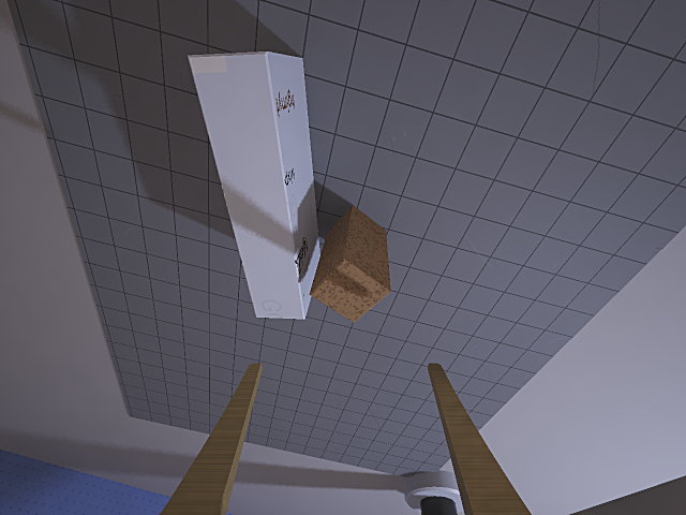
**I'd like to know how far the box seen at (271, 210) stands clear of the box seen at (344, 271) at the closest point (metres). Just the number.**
0.006

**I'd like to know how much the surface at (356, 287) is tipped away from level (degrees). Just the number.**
0

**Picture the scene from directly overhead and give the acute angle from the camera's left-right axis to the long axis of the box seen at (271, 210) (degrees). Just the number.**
88

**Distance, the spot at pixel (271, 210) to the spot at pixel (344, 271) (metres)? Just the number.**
0.047

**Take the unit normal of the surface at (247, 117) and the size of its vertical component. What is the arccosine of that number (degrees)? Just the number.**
0

